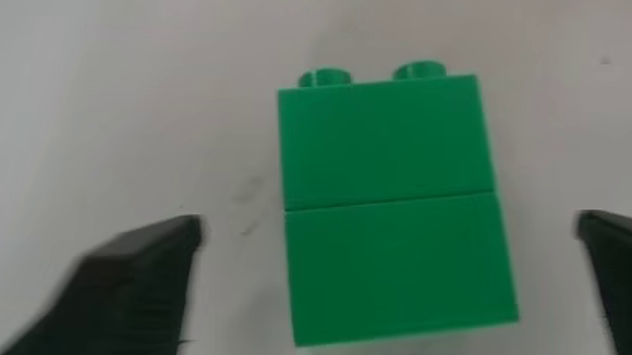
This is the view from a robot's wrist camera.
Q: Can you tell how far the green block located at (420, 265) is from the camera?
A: 3.7 in
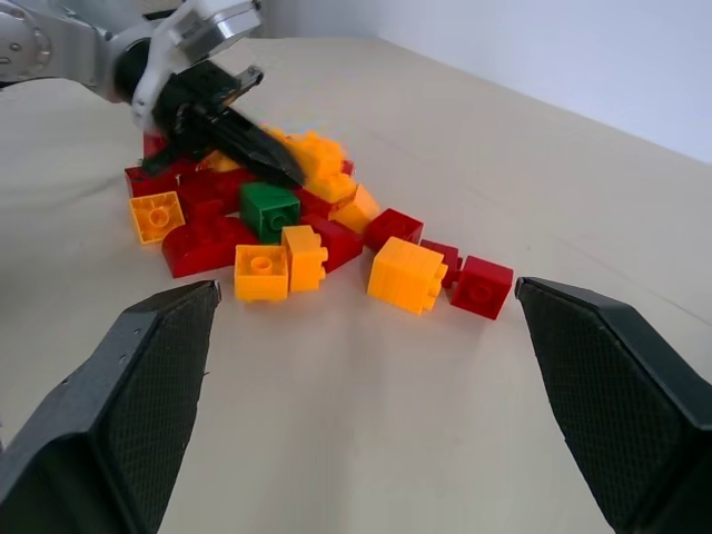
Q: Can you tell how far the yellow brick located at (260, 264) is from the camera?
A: 10.4 in
